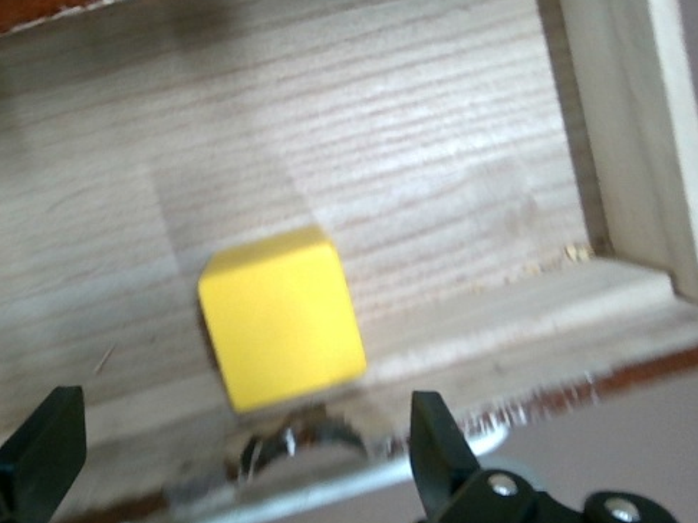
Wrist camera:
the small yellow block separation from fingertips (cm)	4
